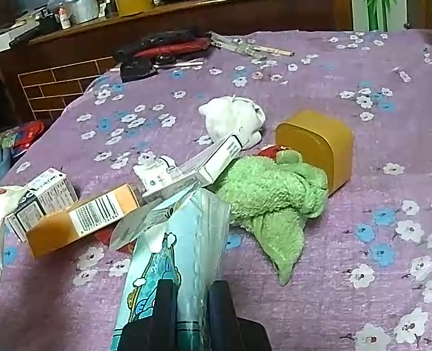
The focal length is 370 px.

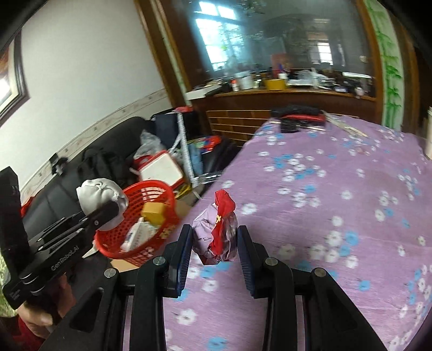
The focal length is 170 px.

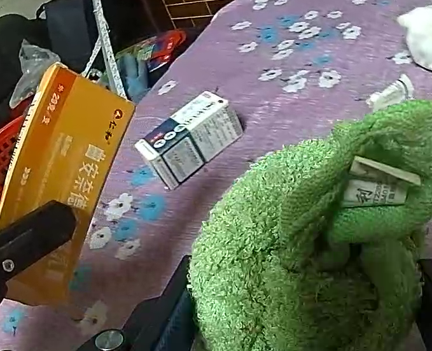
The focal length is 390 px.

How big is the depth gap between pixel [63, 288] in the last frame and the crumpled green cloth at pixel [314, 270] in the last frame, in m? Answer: 0.083 m
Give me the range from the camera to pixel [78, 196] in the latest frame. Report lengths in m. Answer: 0.171 m
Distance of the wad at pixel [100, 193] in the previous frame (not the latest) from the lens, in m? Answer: 0.154 m
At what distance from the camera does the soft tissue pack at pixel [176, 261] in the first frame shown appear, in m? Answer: 0.121 m
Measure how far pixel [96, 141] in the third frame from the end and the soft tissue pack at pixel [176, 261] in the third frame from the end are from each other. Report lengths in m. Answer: 0.394 m
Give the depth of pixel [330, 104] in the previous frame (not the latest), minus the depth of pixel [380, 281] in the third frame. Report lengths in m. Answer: 0.478 m
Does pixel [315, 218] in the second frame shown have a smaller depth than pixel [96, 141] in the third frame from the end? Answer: yep
